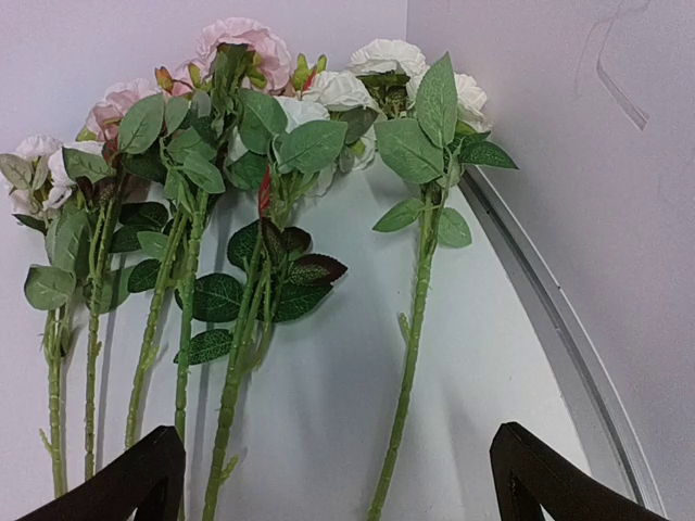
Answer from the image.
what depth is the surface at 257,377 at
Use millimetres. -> about 171 mm
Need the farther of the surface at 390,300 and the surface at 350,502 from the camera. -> the surface at 390,300
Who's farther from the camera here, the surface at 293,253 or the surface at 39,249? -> the surface at 39,249
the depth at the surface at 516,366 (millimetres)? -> about 168 mm
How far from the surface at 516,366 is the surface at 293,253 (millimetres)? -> about 128 mm
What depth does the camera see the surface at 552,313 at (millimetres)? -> about 187 mm
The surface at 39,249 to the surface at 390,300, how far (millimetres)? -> about 276 mm
